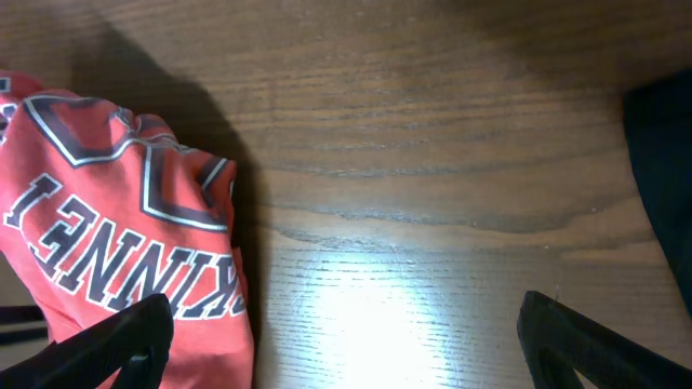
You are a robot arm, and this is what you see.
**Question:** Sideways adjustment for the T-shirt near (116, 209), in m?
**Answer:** Left 0.124 meters

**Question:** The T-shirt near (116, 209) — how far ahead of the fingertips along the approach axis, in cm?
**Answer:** 9.6 centimeters

